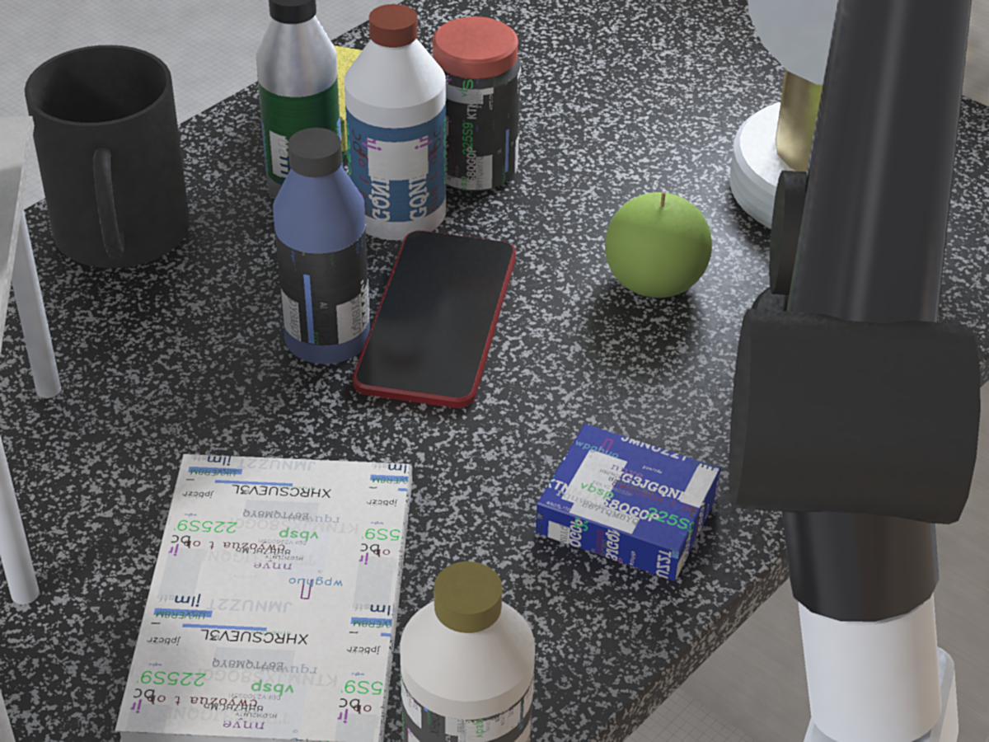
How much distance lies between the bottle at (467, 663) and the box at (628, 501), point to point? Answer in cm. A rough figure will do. 21 centimetres
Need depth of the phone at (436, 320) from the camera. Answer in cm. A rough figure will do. 109 centimetres
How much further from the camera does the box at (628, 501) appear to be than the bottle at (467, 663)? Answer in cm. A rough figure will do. 19 centimetres
